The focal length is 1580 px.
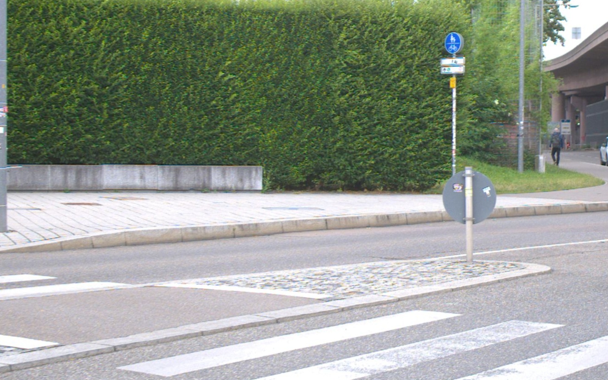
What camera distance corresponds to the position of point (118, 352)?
10617mm

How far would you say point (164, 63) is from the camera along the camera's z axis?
97.4ft

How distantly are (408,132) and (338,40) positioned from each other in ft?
7.71

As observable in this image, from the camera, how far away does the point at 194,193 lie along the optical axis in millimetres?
28979

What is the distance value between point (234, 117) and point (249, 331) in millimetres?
18439

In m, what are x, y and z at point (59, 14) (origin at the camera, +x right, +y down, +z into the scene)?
(-4.49, -3.20, 29.04)

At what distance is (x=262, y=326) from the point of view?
12006 millimetres

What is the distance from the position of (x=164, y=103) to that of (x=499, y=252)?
11666 millimetres

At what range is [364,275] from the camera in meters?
15.9

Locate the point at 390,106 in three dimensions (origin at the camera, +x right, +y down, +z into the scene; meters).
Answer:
(1.71, -1.64, 31.19)

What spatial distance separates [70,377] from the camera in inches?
385

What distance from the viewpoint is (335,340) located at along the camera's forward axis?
1148cm

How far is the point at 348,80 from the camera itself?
101 feet

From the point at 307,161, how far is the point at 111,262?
45.0ft

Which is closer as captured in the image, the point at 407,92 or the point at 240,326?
the point at 240,326

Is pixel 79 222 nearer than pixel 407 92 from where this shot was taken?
Yes

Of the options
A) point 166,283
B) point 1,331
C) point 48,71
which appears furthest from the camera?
point 48,71

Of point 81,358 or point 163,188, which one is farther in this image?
point 163,188

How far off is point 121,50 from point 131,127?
145 centimetres

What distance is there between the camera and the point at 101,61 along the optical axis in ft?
95.8

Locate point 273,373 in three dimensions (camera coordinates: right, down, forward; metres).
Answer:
(-0.19, 1.15, 9.97)

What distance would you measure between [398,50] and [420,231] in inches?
345

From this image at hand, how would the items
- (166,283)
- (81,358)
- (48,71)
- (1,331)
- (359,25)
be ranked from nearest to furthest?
1. (81,358)
2. (1,331)
3. (166,283)
4. (48,71)
5. (359,25)
